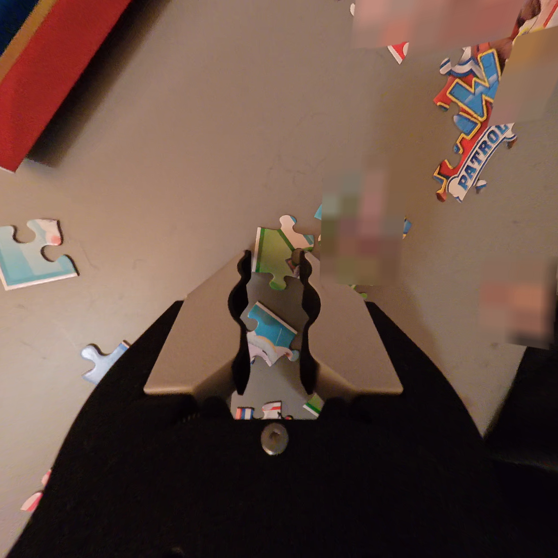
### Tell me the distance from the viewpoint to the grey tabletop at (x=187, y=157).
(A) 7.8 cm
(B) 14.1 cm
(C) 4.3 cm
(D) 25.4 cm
B

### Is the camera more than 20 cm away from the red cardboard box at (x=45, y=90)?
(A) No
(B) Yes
A

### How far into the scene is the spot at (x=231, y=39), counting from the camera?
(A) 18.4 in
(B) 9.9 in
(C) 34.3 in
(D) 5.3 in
D

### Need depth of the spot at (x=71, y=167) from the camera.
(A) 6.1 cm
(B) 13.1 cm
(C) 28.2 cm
B

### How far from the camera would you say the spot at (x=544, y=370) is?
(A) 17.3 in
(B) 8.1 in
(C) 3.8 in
B

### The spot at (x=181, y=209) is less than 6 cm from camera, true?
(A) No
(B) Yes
A

